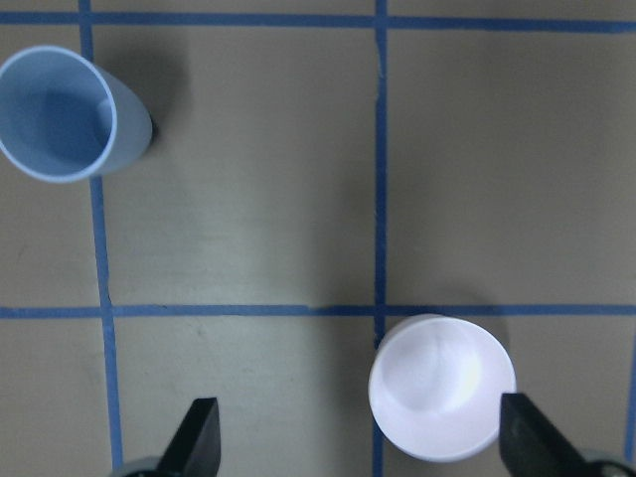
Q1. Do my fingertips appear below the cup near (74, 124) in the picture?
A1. yes

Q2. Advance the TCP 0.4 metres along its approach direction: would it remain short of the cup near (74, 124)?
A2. no

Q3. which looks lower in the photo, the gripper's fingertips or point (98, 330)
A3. the gripper's fingertips

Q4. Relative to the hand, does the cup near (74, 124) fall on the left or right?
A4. left

